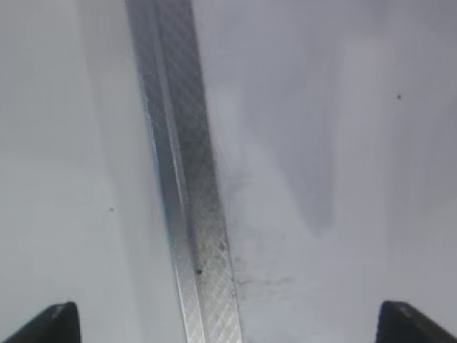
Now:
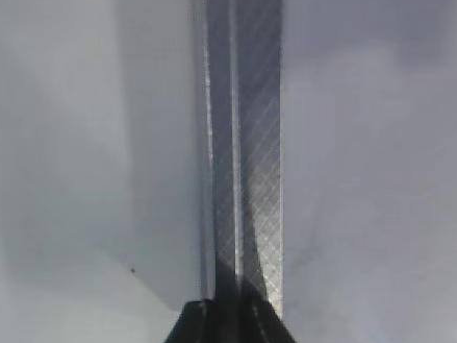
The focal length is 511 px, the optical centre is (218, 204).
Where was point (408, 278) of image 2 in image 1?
[345, 208]
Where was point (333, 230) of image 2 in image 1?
[272, 169]
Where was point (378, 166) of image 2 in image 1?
[302, 111]
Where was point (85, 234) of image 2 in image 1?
[75, 184]
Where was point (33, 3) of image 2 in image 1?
[23, 11]
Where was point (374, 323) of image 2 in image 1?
[321, 250]
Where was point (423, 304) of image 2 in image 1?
[363, 232]
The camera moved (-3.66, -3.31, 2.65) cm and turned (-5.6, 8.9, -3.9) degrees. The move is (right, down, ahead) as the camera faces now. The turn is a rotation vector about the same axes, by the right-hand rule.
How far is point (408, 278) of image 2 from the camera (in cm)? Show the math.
Match in image 1: (345, 208)
Lens distortion: small
With the camera's turn undone = (345, 208) rotated by (5.6, -8.9, 3.9) degrees = (265, 164)
Disparity in x = 265 − 408 = -143 px
Pixels from centre = 265 − 218 = 47 px
Depth = (focal length × move right − pixels from centre × move ahead) ÷ disparity = (511 × (-3.66) − 47 × 2.65) ÷ (-143) = (-1870.26 − 124.55) ÷ (-143) = -1994.81 ÷ (-143) = 13.9 cm
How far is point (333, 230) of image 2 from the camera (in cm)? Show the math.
Match in image 1: (272, 169)
Lens distortion: small
With the camera's turn undone = (272, 169) rotated by (5.6, -8.9, 3.9) degrees = (197, 120)
Disparity in x = 197 − 333 = -136 px
Pixels from centre = 197 − 218 = -21 px
Depth = (focal length × move right − pixels from centre × move ahead) ÷ disparity = (511 × (-3.66) − (-21) × 2.65) ÷ (-136) = (-1870.26 − (-55.65)) ÷ (-136) = -1814.61 ÷ (-136) = 13.3 cm
